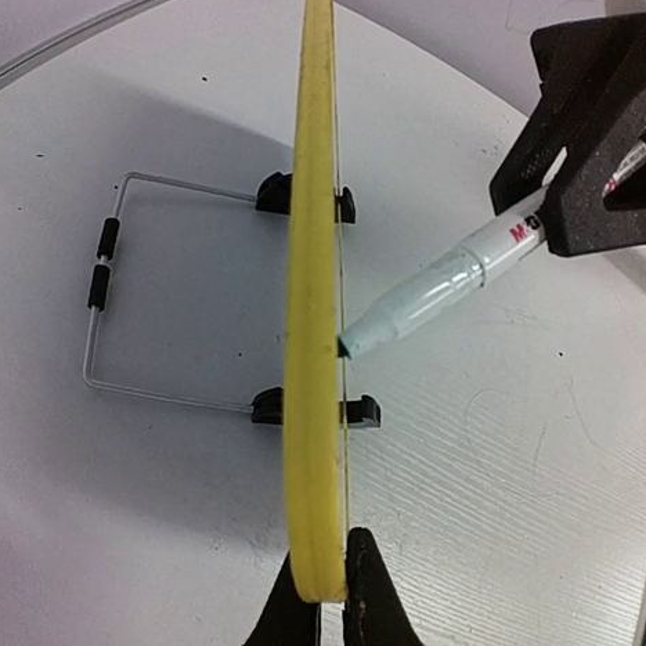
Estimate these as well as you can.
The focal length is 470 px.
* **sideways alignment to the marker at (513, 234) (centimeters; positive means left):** -3.4
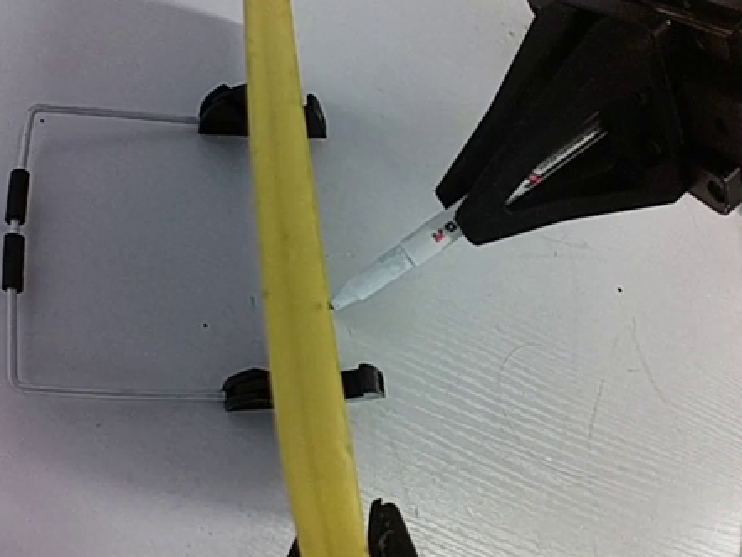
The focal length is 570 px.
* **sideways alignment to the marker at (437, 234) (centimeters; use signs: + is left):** -2.4
